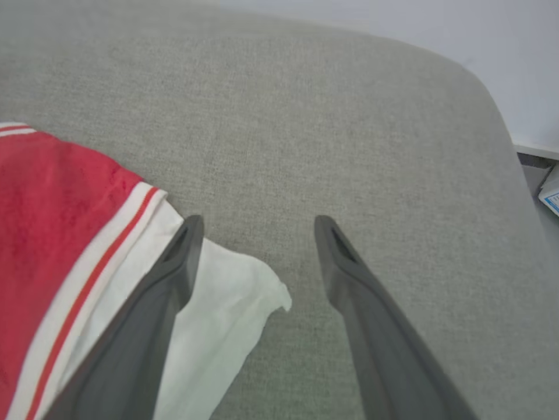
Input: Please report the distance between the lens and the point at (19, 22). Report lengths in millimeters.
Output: 199 mm
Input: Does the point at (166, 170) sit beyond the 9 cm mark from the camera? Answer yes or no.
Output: yes
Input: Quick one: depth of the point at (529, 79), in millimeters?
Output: 539 mm
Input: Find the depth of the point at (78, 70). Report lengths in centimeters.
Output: 18.8 cm
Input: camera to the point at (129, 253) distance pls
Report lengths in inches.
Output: 5.4 in
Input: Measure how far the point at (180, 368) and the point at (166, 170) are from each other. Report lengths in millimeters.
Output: 109 mm
